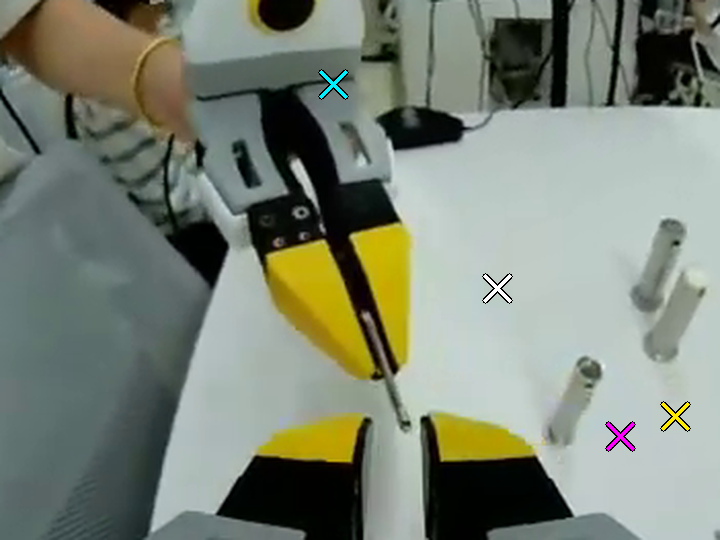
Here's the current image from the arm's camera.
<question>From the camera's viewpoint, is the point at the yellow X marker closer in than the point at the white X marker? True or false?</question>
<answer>True.</answer>
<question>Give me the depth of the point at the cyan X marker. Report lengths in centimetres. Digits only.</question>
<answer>18</answer>
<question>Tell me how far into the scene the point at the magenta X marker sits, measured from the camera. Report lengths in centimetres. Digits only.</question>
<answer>20</answer>
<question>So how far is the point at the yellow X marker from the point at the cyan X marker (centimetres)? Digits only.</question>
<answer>26</answer>
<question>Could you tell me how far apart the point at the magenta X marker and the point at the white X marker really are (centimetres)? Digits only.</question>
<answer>14</answer>
